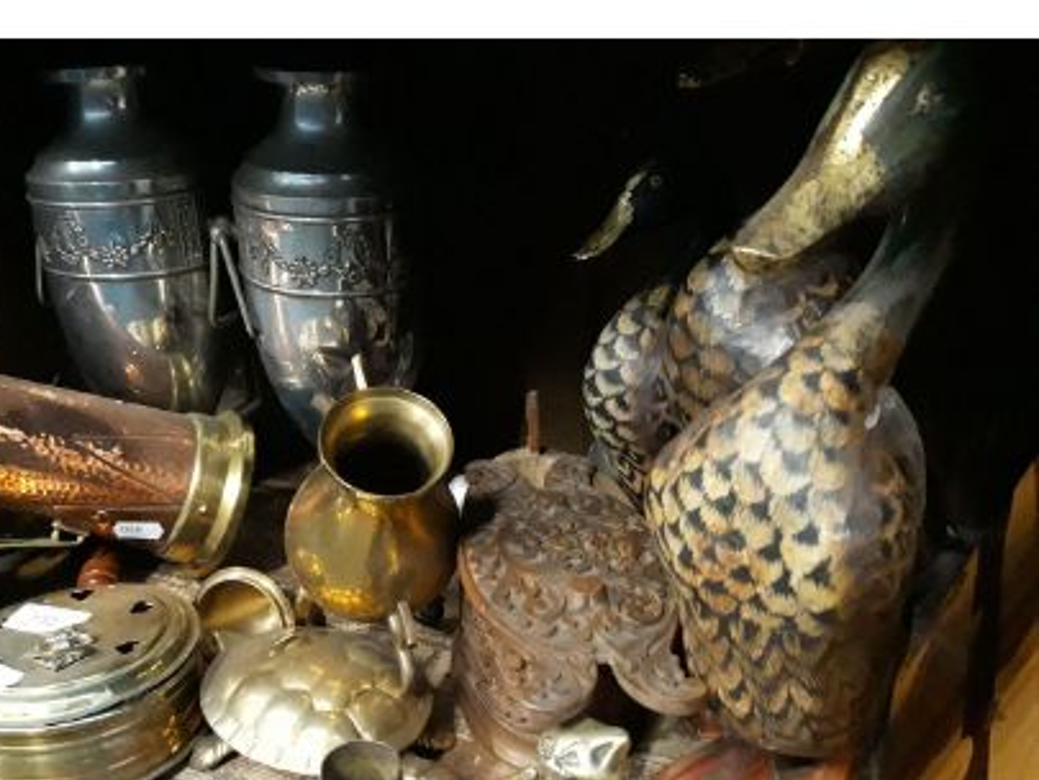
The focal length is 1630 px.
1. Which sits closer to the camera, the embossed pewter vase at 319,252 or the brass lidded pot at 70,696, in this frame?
brass lidded pot
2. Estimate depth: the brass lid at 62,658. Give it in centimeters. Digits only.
85.1
